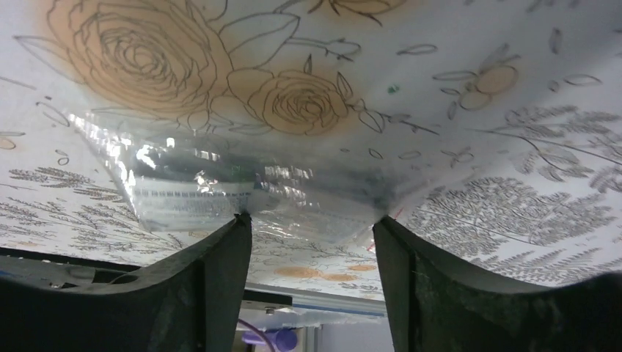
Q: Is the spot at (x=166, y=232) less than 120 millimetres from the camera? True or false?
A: False.
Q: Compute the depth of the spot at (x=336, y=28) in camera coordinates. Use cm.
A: Its depth is about 6.9 centimetres.
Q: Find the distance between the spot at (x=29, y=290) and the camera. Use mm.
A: Estimated at 39 millimetres.
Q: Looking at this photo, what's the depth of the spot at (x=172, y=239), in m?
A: I'd say 0.201 metres.
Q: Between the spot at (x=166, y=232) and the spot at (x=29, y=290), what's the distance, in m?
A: Estimated: 0.159 metres.
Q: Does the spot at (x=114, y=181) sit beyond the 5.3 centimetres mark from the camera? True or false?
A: True.
